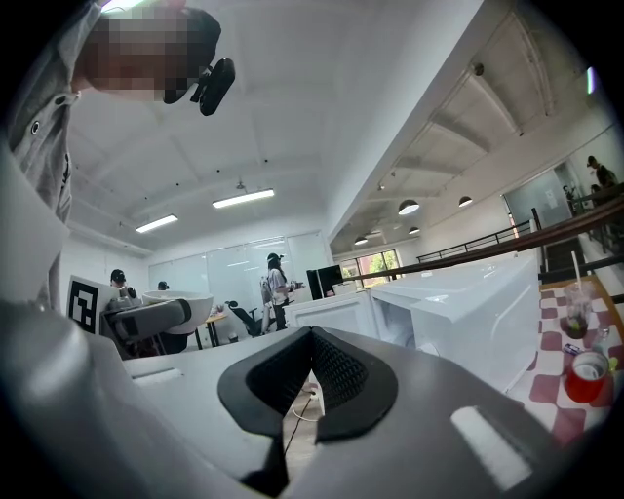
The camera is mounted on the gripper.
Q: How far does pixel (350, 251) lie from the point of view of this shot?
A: 5.6 meters.
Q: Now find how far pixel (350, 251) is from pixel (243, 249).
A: 3.8 meters.
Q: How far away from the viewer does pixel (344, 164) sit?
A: 2.1 meters.
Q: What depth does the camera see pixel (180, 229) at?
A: 3.5 meters.
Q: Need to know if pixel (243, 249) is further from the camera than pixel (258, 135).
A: Yes.
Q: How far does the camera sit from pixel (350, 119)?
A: 1.5 meters.
